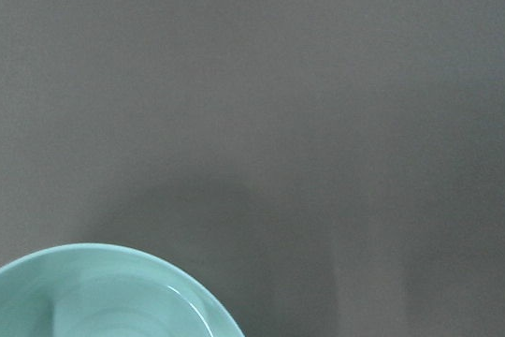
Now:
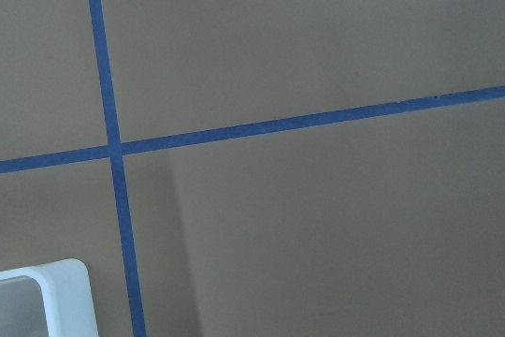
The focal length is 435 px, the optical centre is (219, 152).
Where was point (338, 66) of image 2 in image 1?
out of view
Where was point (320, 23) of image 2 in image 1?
out of view
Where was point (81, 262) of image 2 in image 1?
out of view
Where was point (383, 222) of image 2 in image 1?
[319, 112]
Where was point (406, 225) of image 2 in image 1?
[359, 120]
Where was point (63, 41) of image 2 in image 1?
out of view
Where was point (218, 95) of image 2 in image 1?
out of view
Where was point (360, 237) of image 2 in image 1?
[275, 134]
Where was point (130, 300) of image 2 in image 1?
out of view
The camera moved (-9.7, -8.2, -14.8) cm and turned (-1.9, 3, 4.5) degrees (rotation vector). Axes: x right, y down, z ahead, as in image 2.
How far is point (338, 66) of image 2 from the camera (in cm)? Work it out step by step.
Same point in image 1: out of view, so can't triangulate
Depth ≈ 35.5 cm
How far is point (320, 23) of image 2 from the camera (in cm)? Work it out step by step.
Same point in image 1: out of view, so can't triangulate
Depth ≈ 35.8 cm
